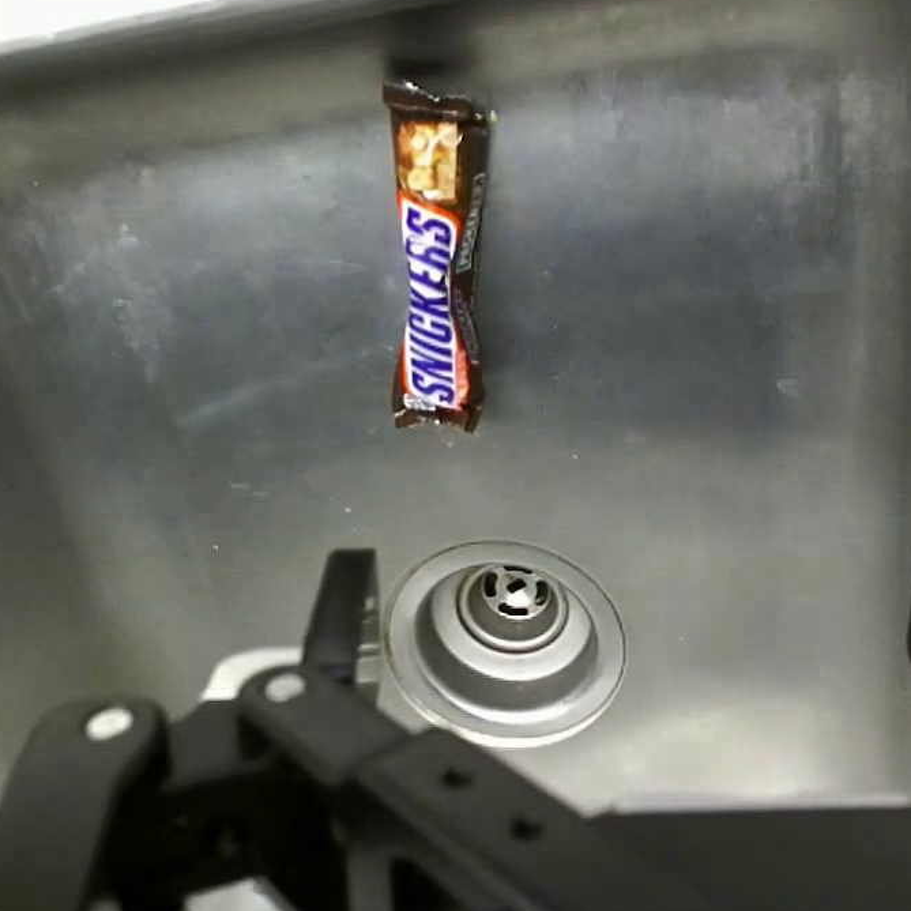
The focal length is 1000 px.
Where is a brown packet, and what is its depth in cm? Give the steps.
Location: (437, 264)
Endpoints: (437, 94), (437, 422)
Size in the image = 422 - 94 = 328 px
Actual size ~ 12.1 cm
Depth = focal length * actual size / size in the image = 1000 * 12.1 / 328 = 36.9 cm
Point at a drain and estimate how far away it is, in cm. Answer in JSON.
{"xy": [505, 646], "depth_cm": 46.6}
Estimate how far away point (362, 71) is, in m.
0.347
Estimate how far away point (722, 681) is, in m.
0.440
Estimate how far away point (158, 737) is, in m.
0.107
